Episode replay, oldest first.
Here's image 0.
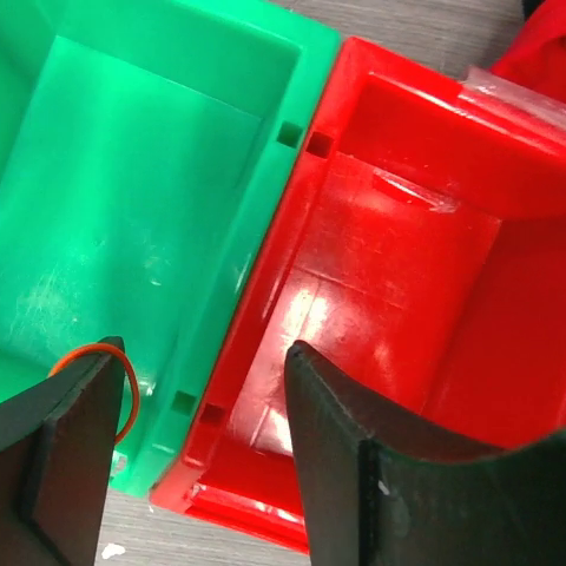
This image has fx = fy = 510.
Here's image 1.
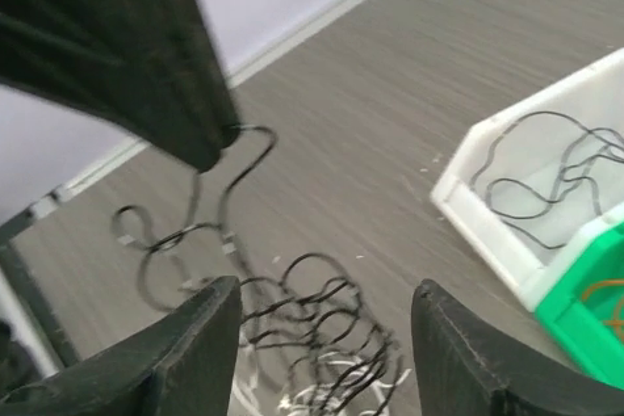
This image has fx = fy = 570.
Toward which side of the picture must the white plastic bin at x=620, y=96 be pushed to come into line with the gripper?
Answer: left
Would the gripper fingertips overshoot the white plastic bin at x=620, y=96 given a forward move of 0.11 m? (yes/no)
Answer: no
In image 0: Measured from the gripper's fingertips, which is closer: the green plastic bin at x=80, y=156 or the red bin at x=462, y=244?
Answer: the green plastic bin
